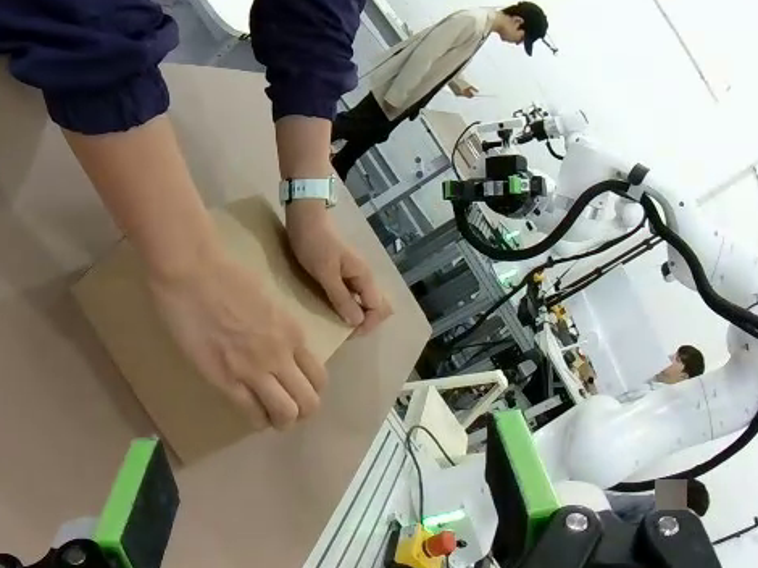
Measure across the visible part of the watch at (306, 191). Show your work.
Actual size ≈ 6.1 cm
Edges: (279, 191), (334, 191)
Apparent size = 334 − 279 = 55 px
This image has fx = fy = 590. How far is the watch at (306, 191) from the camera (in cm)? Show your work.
Depth = focal length × actual size ÷ apparent size = 590 × 6.1 ÷ 55 = 65.4 cm
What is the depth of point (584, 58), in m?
3.387
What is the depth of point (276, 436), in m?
0.591
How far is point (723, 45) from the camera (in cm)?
301.8
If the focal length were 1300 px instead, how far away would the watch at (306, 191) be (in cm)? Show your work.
Depth = focal length × actual size ÷ apparent size = 1300 × 6.1 ÷ 55 = 144.2 cm
